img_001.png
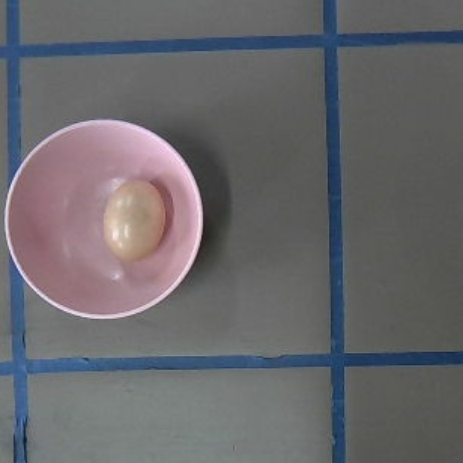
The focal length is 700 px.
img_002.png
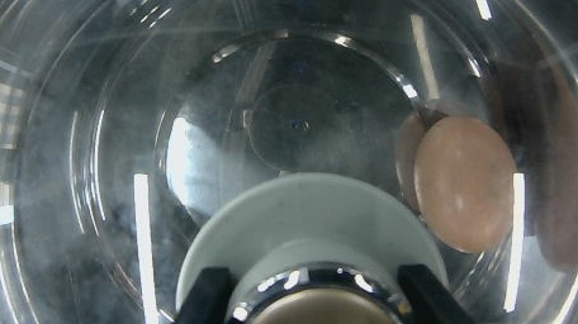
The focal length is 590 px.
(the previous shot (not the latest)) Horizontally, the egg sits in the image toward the left.
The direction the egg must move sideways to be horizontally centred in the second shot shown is left.
